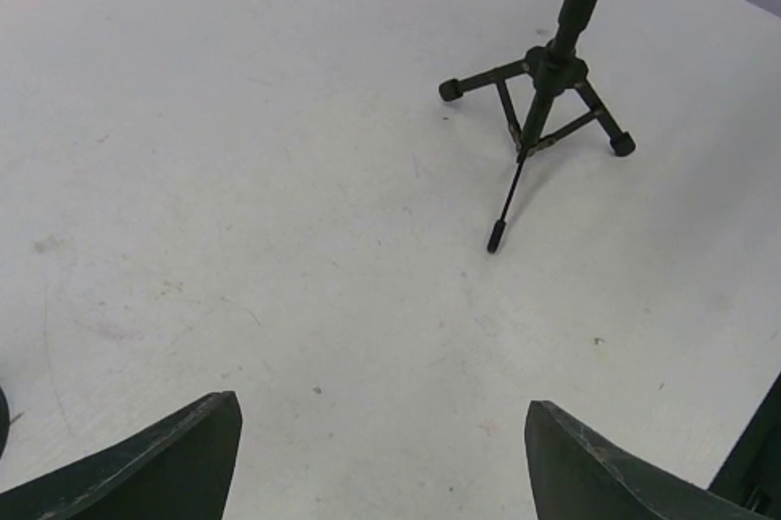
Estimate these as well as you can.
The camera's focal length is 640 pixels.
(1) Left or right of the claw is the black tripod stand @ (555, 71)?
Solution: Right, no doubt.
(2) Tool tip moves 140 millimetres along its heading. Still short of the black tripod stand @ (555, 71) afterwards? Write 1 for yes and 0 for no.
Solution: 1
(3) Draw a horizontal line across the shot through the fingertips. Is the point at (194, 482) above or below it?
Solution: In the shot, the point at (194, 482) is below the fingertips.
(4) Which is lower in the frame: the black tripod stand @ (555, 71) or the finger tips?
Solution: The finger tips are lower in the frame.
